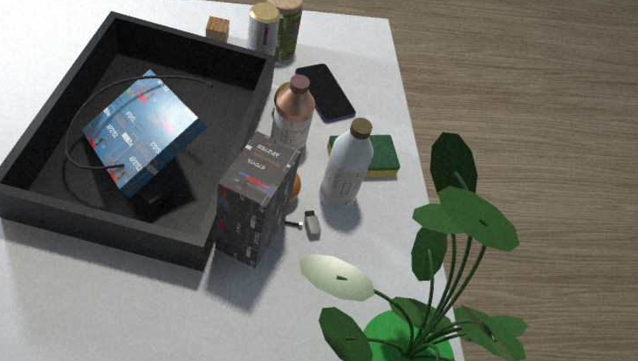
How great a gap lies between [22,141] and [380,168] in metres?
0.549

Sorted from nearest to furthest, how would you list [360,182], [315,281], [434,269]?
[315,281], [434,269], [360,182]

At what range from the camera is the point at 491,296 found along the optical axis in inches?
69.67

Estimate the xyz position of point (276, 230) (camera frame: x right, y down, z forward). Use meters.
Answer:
(-0.065, 0.077, 0.830)

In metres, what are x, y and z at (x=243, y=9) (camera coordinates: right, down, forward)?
(-0.157, -0.359, 1.144)

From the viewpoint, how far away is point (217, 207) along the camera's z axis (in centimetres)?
71.7

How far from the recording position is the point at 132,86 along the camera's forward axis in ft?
2.869

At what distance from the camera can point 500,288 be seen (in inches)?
70.59

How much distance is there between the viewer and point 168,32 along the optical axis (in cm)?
95.6

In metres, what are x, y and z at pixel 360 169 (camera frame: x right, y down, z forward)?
(0.061, -0.016, 0.805)

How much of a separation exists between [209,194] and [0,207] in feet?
0.948

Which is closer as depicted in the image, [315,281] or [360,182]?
[315,281]

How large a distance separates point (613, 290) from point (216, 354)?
163.2 cm

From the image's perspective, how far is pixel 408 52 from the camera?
2.416m

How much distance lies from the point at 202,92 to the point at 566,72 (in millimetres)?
2092

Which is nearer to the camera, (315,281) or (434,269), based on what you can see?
(315,281)

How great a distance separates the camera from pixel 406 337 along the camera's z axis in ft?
2.188

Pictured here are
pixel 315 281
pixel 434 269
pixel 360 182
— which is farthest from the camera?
pixel 360 182

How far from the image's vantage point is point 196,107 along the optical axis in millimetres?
961

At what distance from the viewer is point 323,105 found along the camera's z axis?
1.011 meters

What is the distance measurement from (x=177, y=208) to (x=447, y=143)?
515 mm

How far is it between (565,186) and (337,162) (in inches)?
63.23
